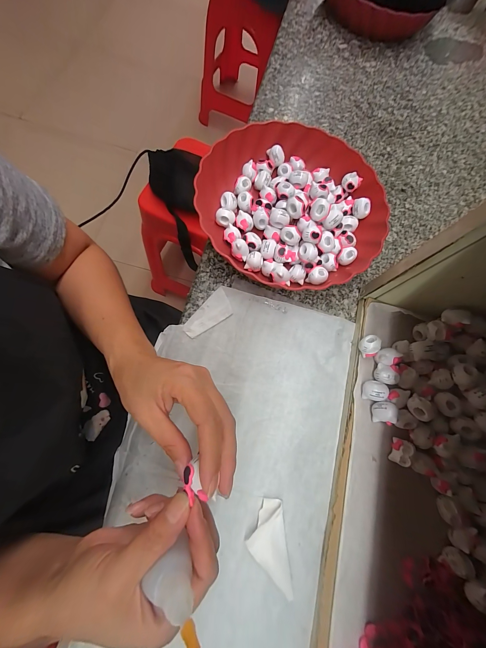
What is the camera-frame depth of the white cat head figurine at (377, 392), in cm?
26.8
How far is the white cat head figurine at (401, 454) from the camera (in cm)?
25.7
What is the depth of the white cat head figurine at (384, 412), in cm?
26.0
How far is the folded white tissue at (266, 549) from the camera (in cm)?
23.6
